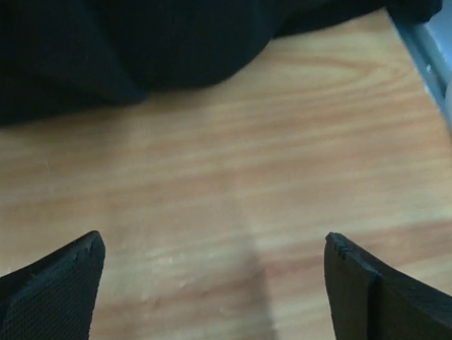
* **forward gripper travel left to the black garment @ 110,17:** 3.7cm
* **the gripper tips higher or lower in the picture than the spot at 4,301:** higher
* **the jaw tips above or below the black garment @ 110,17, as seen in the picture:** below
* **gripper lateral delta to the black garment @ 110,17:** left by 2.9cm
